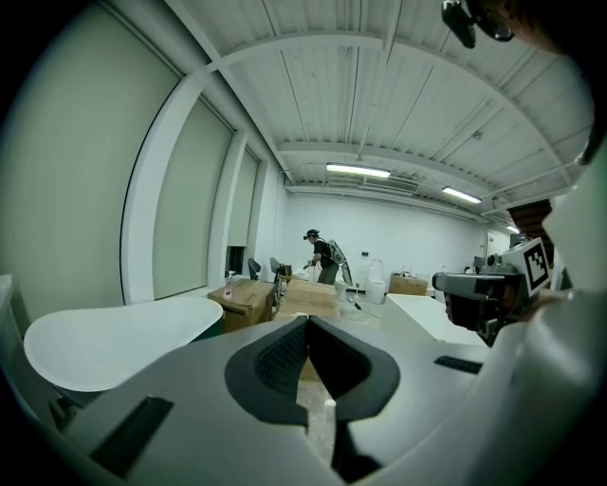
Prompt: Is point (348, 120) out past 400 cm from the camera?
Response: No

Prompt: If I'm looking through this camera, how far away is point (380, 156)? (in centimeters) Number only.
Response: 203

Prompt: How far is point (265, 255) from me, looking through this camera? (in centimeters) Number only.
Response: 292

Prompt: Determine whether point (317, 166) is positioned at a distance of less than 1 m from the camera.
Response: No

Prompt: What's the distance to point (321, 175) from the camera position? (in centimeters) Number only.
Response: 348

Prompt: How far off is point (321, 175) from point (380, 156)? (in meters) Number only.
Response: 1.71

